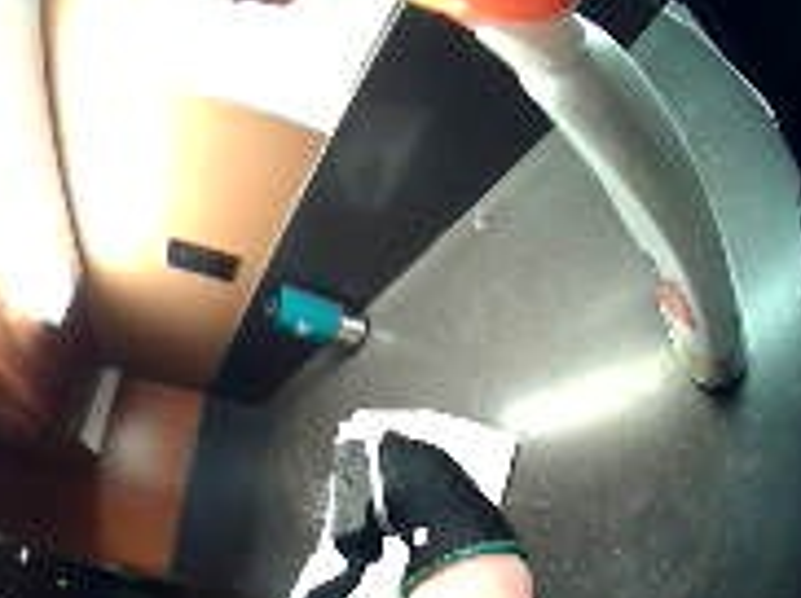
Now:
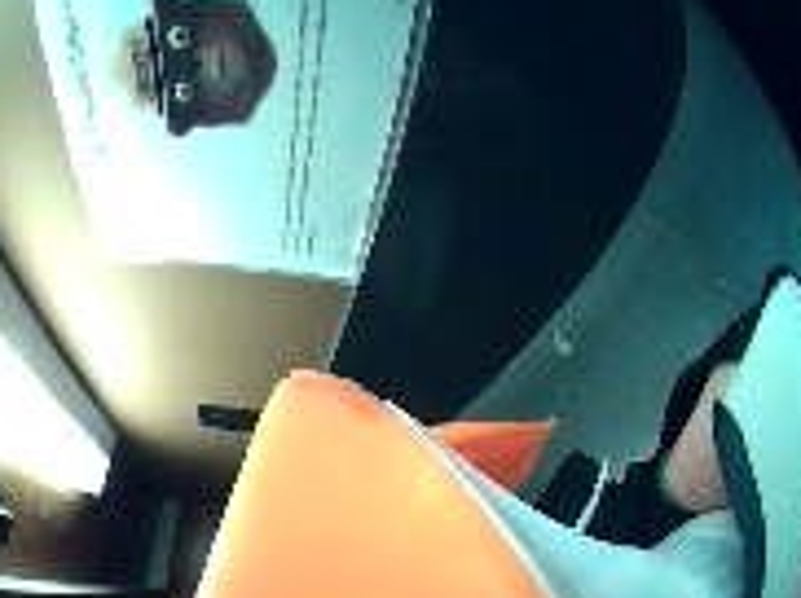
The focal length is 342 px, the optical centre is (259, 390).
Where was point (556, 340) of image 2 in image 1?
[475, 220]
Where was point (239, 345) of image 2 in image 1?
[225, 178]
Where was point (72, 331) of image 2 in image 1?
[79, 147]
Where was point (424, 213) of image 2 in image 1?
[390, 94]
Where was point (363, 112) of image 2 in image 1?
[364, 20]
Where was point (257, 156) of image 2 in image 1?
[285, 29]
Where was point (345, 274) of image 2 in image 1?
[325, 130]
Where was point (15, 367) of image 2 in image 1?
[23, 164]
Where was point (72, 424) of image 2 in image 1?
[51, 241]
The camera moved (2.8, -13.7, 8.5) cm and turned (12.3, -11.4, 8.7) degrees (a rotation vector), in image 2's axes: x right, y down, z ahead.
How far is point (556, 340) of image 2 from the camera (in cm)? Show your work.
Match in image 1: (475, 220)
Lens distortion: too large to triangulate
Estimated depth ~ 26.3 cm
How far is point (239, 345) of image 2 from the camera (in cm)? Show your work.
Match in image 1: (225, 178)
Lens distortion: too large to triangulate
Estimated depth ~ 38.8 cm
